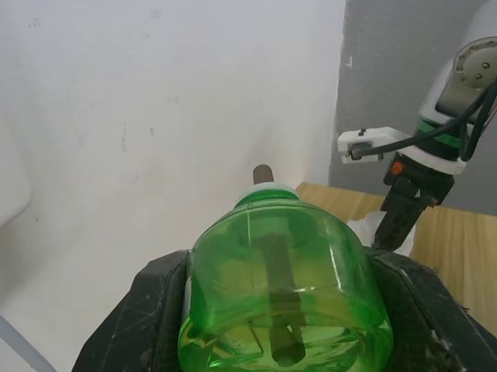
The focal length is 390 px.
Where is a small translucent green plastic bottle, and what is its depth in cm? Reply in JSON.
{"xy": [283, 307], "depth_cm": 6.7}
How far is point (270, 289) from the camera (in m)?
0.068
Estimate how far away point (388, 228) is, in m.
0.394
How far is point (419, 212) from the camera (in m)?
0.376
